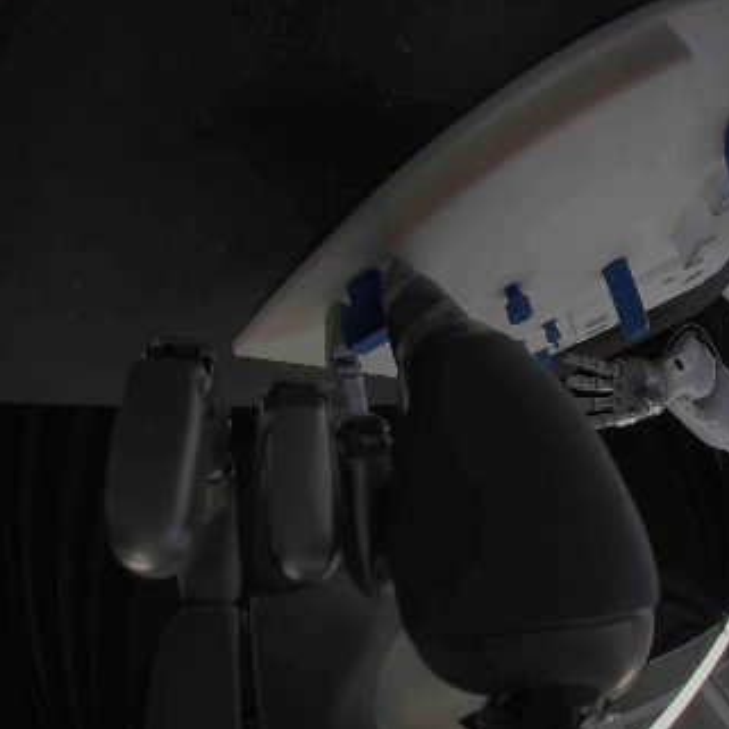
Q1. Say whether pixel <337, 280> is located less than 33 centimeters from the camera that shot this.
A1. yes

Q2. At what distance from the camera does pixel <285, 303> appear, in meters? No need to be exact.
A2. 0.14 meters

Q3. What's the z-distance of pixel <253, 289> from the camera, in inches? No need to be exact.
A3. 5 inches

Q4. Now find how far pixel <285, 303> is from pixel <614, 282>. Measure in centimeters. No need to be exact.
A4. 18 centimeters

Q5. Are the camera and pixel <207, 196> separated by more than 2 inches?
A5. yes

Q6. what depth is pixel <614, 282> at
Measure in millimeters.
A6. 136 millimeters

